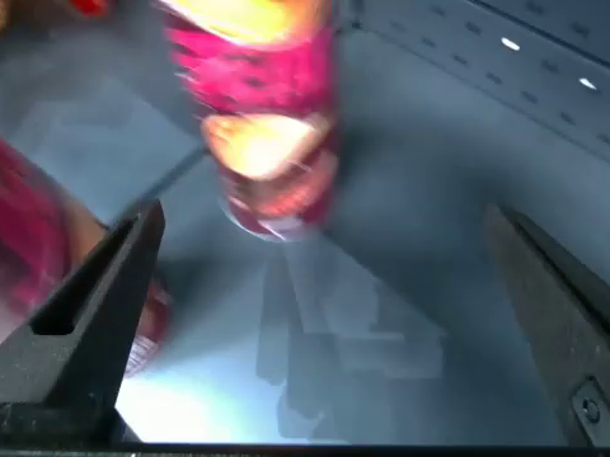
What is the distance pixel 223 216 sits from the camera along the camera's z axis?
0.773 feet

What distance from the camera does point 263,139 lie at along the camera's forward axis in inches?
6.11

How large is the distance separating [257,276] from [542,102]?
0.198 m

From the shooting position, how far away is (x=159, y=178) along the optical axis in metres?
0.248

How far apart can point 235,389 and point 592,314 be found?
15.6 cm

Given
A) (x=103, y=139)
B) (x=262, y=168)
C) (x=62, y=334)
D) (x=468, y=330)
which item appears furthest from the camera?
(x=103, y=139)

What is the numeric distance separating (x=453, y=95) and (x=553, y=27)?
2.51 inches

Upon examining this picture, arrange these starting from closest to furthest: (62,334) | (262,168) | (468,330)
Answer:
1. (62,334)
2. (262,168)
3. (468,330)

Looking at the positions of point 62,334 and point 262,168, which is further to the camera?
point 262,168

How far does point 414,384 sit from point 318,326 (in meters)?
0.052

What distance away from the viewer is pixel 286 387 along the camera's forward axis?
0.196 m

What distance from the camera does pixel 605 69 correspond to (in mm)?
223

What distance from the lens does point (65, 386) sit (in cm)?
6.9

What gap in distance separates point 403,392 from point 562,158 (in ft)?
0.560

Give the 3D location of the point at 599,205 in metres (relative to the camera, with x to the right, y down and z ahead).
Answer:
(0.166, -0.013, 0.241)

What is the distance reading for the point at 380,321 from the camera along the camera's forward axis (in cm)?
21.0

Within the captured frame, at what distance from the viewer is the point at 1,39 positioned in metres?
0.303

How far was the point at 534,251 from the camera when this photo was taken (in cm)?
9.5

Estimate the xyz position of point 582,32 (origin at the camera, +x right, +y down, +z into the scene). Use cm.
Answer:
(14.1, -10.0, 21.8)

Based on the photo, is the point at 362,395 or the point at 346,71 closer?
the point at 362,395

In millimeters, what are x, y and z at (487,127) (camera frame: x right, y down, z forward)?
(113, -63, 264)

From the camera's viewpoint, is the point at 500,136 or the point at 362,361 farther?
the point at 500,136
